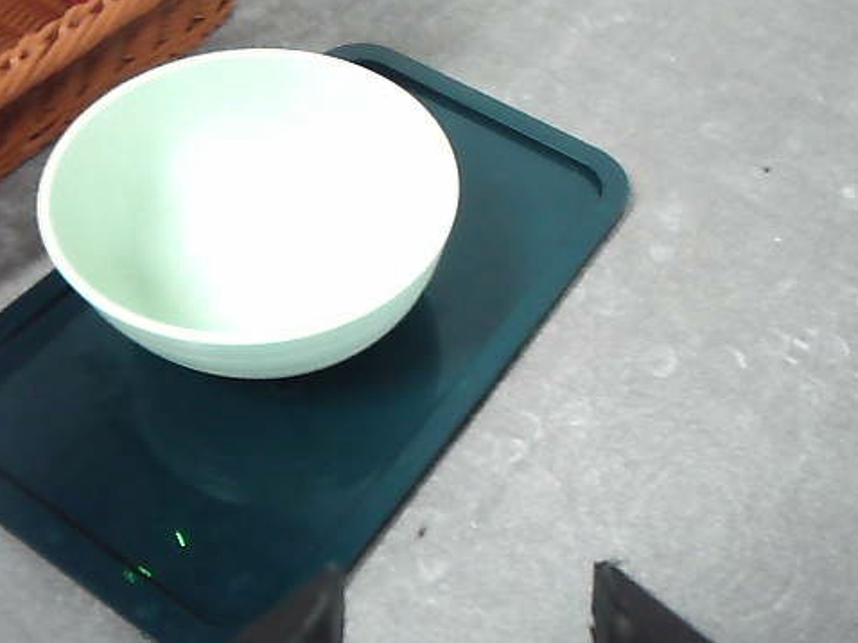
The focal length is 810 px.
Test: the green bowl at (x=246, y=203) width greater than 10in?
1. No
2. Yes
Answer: 1
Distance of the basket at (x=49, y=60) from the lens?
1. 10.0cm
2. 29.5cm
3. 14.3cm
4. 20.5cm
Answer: 2
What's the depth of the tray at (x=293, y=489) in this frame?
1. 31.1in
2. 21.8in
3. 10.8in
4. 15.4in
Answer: 3
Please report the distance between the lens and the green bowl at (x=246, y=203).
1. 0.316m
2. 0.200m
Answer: 1
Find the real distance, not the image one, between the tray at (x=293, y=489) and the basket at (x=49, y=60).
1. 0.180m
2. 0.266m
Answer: 1
